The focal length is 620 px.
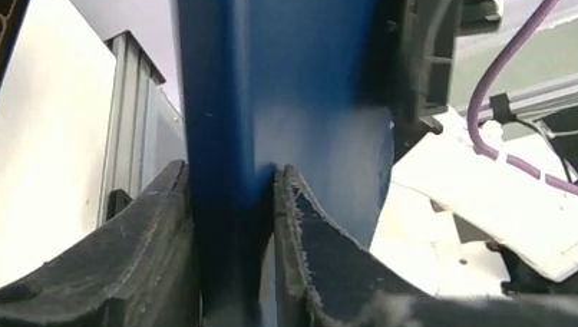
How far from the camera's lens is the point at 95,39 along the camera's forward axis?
2.074 ft

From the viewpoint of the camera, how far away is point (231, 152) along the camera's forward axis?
110 millimetres

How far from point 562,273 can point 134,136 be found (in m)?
0.428

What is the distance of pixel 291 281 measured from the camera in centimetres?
8.0

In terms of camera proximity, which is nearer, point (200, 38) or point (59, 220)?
point (200, 38)

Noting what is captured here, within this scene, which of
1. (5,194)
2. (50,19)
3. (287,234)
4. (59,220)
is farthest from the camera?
(50,19)

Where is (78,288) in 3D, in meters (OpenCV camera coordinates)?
(-0.025, 0.015, 0.075)

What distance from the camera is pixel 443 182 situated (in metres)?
0.437

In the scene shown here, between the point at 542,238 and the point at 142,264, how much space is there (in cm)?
43.5

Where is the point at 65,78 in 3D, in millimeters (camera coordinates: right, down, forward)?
(-207, -79, 558)

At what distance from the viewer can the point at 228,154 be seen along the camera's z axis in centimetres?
11.0

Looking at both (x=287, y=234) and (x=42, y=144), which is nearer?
(x=287, y=234)

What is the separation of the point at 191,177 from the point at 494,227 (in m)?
0.388

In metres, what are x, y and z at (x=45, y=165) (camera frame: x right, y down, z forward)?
(-0.197, 0.002, 0.493)

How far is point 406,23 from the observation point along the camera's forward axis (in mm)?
247

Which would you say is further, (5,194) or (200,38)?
(5,194)

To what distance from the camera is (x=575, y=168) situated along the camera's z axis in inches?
32.02

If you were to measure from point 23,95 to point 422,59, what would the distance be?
1.187ft

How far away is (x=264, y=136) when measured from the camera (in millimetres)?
118

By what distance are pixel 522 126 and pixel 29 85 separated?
2.075ft

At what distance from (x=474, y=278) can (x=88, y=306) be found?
49.1 cm

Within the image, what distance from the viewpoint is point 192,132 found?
10.9 cm

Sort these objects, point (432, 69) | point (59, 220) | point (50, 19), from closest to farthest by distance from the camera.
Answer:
point (432, 69) → point (59, 220) → point (50, 19)
